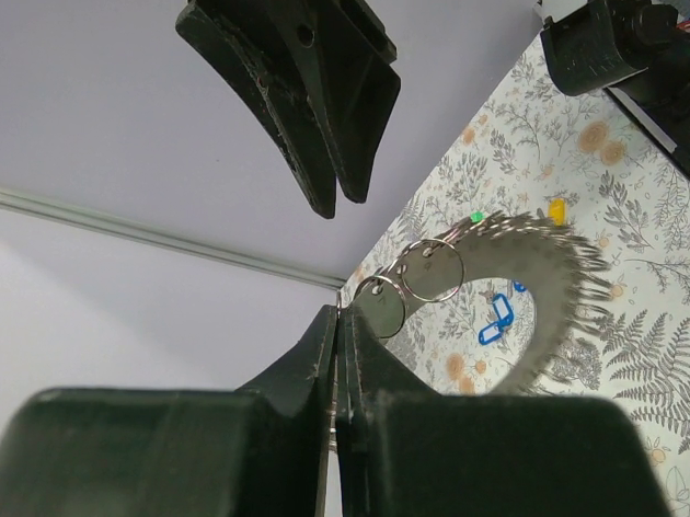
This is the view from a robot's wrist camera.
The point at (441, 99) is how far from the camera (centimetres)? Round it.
77 centimetres

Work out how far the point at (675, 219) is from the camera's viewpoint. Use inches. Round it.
16 inches

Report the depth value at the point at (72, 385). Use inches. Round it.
28 inches

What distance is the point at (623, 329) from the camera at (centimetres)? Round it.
42 centimetres

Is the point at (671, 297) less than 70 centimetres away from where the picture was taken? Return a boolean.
true

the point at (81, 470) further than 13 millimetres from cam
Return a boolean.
true

